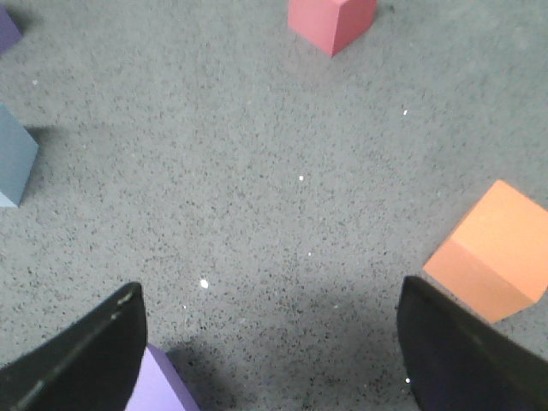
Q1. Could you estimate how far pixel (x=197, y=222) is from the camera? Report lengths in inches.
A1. 13.5 inches

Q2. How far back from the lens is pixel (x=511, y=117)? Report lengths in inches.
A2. 15.4 inches

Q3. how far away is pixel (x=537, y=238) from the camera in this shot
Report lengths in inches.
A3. 10.6 inches

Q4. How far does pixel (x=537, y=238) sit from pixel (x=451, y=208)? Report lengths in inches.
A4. 3.3 inches

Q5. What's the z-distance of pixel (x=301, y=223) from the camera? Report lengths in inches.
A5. 13.5 inches

